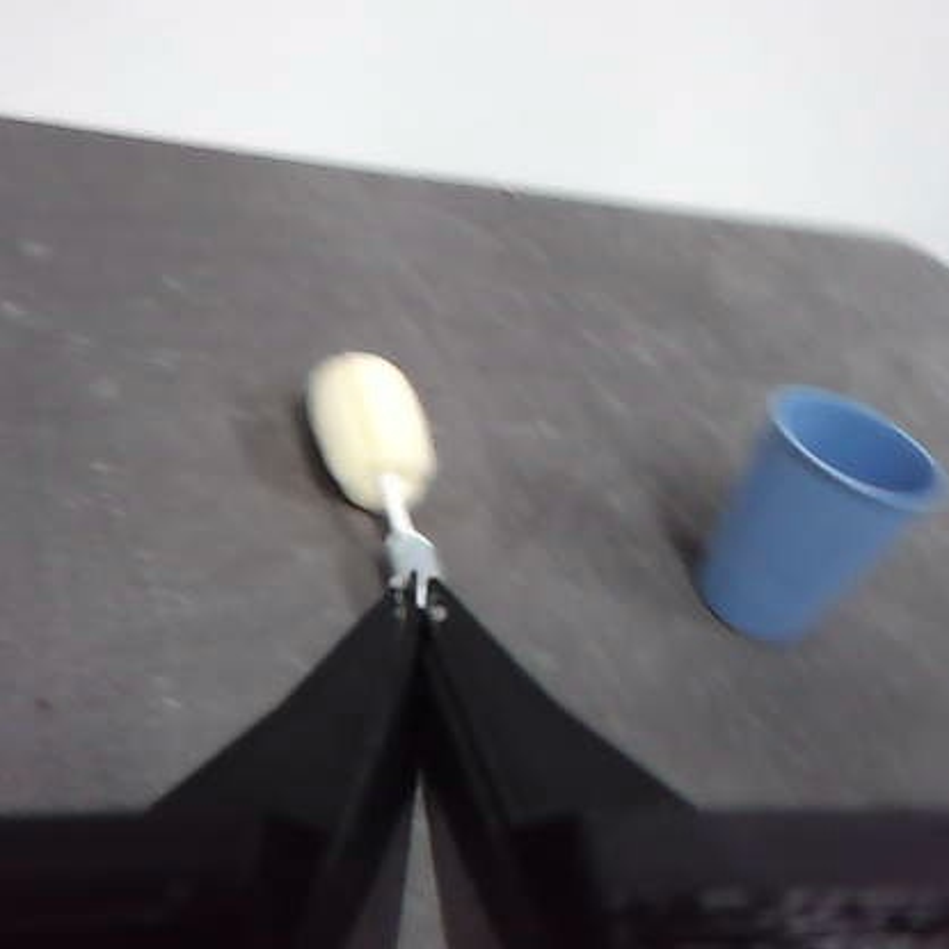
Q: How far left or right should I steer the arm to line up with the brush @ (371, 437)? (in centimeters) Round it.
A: 2 centimeters left
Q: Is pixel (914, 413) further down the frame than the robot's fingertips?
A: no
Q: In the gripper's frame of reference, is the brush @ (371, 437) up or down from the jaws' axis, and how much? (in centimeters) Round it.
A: 11 centimeters down
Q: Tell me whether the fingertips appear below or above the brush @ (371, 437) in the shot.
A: below
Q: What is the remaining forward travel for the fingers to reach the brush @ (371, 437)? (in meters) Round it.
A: 0.33 meters
